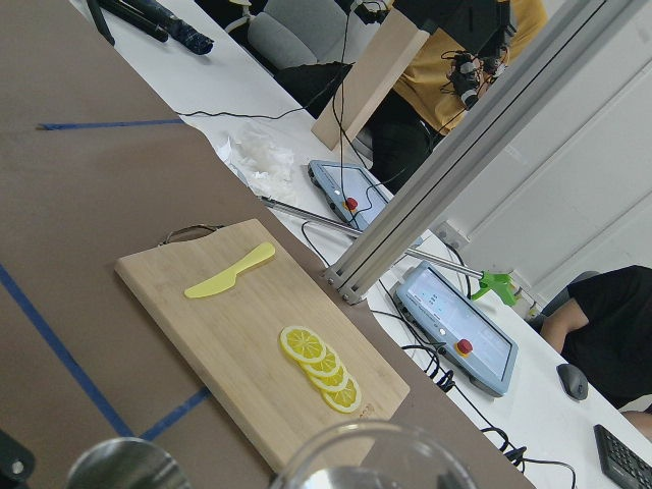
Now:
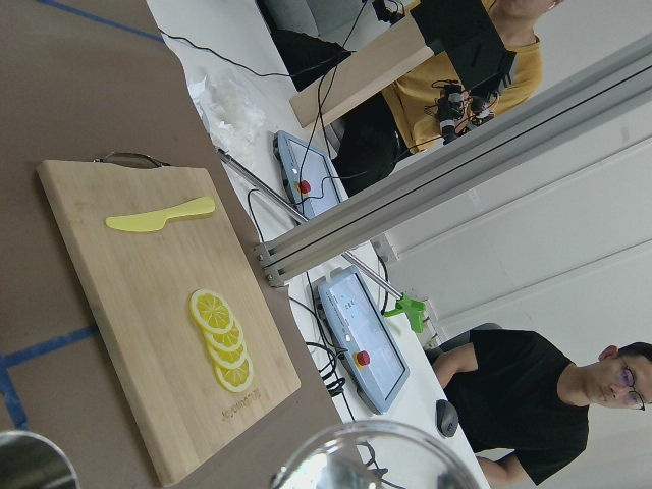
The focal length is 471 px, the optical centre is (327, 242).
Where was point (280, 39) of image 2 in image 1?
[284, 78]
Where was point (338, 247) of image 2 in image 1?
[397, 248]
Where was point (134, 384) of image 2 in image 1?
[256, 430]
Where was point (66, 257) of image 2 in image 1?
[162, 335]
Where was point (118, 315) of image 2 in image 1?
[222, 372]
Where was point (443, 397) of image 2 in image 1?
[563, 361]
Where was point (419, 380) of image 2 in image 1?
[530, 352]
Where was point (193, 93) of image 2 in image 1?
[222, 156]
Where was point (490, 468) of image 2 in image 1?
[640, 419]
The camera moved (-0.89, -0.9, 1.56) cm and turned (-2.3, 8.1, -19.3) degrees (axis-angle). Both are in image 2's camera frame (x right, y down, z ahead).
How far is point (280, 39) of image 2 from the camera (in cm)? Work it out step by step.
Match in image 1: (284, 78)
Lens distortion: small
With the camera's turn undone = (284, 78) rotated by (2.3, -8.1, 19.3) degrees = (278, 38)
Disparity in x = 278 − 280 = -2 px, too small to triangulate
Estimated depth ≈ 147.2 cm
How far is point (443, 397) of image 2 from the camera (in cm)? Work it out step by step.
Match in image 1: (563, 361)
Lens distortion: small
With the camera's turn undone = (563, 361) rotated by (2.3, -8.1, 19.3) degrees = (439, 392)
Disparity in y = 392 − 397 = -5 px, too small to triangulate
Estimated depth ≈ 133.0 cm
